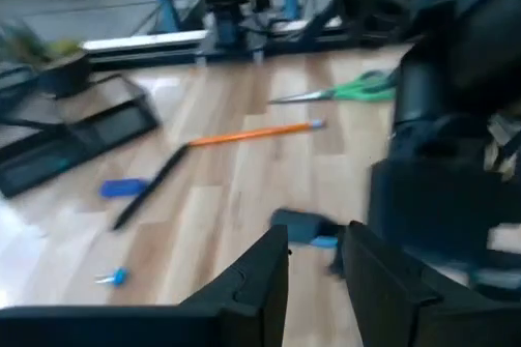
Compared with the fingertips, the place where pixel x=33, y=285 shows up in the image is lower.
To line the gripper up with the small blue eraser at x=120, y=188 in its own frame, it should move 19.9 centimeters to the left and 7.7 centimeters down.
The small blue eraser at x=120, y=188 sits 32.7 centimeters from the gripper's fingertips.
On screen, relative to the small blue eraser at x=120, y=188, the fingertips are lower.
